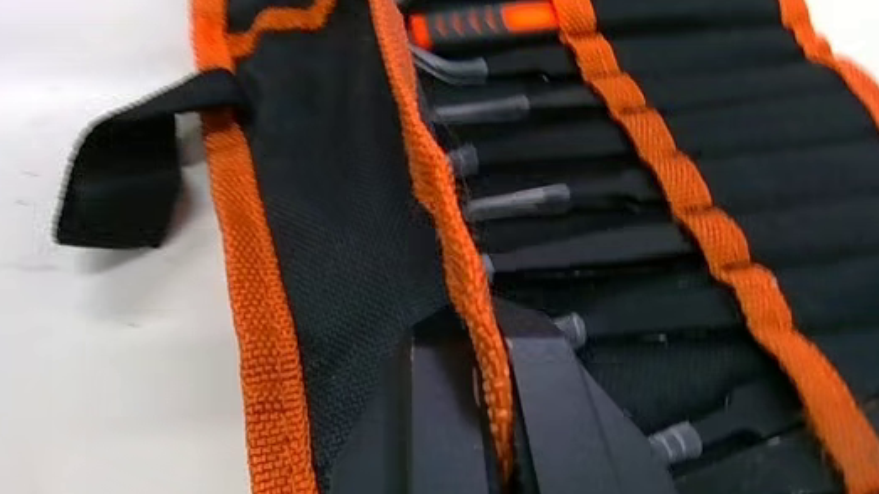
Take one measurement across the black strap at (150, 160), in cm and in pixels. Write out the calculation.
Physical size ~ 2.2 cm
Opposite edges: (90, 128), (183, 179)
Size in pixels = sqrt((183 - 90)**2 + (179 - 128)**2) = 106 px
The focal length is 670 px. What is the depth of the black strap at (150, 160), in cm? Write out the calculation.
Depth = focal length * physical size / size in pixels = 670 * 2.2 / 106 = 13.9 cm
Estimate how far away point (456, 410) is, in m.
0.066
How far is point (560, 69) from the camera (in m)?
0.169
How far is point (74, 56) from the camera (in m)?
0.174
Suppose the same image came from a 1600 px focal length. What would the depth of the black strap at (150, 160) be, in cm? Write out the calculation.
Depth = focal length * physical size / size in pixels = 1600 * 2.2 / 106 = 33.2 cm
